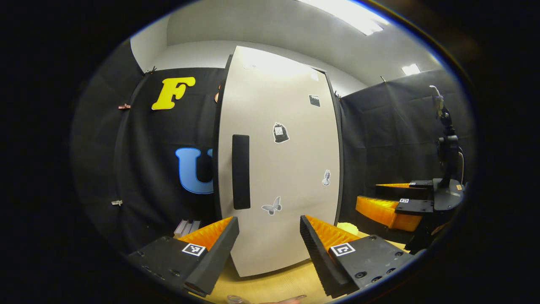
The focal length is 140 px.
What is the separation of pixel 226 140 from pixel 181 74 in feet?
3.110

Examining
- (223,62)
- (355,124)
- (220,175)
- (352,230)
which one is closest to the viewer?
(220,175)

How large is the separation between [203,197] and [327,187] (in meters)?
0.634

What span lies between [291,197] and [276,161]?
0.110 m

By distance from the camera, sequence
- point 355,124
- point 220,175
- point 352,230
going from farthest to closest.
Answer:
1. point 355,124
2. point 352,230
3. point 220,175

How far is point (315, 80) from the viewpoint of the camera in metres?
0.386

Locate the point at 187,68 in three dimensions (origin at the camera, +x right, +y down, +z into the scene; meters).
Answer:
(-0.633, -0.762, 0.710)

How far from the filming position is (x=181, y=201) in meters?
0.609

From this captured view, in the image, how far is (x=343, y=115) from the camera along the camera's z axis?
1.220 metres

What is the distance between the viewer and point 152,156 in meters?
0.577

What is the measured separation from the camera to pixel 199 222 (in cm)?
45.0

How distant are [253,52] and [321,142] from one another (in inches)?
15.96

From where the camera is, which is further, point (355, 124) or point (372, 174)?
point (355, 124)

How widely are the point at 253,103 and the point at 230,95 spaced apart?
0.204 feet

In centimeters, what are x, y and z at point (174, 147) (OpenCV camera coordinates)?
(-53.8, -4.5, 63.2)

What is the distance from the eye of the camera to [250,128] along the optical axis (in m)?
0.303

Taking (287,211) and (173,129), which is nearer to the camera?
(287,211)

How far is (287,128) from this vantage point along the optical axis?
331 millimetres

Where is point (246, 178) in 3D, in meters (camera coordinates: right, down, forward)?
(-0.049, 0.062, 0.290)

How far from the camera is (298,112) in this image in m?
0.346

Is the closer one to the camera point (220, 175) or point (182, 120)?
point (220, 175)

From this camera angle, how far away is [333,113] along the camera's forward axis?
0.389 metres

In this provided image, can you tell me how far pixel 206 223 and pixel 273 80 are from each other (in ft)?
2.797
